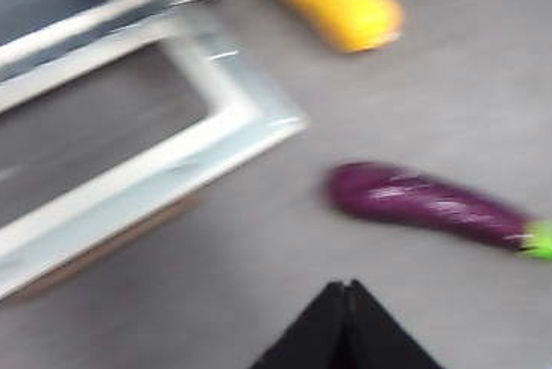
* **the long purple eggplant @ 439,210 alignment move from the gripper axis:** right 64mm, down 122mm
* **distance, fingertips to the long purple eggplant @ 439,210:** 351mm
